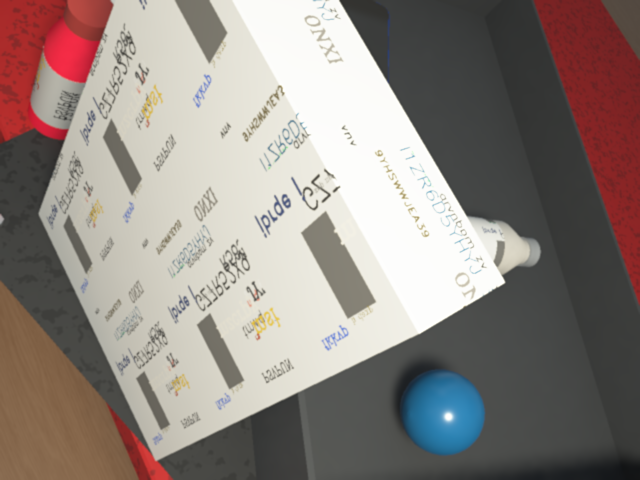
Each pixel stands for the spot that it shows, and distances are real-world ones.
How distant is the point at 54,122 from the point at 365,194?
0.335 meters

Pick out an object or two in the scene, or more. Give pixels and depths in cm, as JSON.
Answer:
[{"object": "box", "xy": [248, 210], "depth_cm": 26.3}]

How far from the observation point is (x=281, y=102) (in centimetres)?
22.8

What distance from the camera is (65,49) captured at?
16.44 inches

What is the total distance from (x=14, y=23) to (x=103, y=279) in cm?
25.0

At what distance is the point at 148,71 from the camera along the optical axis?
0.289 metres

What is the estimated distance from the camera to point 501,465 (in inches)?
22.57

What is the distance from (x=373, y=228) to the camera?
0.218 m

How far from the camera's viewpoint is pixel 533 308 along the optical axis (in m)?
0.680

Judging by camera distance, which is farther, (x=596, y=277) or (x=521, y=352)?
(x=596, y=277)

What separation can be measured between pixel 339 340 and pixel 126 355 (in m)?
0.218

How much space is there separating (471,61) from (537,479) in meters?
0.494

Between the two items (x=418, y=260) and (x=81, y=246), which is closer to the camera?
(x=418, y=260)

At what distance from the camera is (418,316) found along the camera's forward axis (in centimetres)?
21.2

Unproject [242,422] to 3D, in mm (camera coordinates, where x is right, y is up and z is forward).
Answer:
(-56, -133, 474)

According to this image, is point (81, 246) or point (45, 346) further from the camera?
point (45, 346)

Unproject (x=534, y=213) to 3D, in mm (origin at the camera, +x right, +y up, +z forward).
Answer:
(247, 30, 749)

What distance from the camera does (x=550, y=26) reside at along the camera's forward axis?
963mm
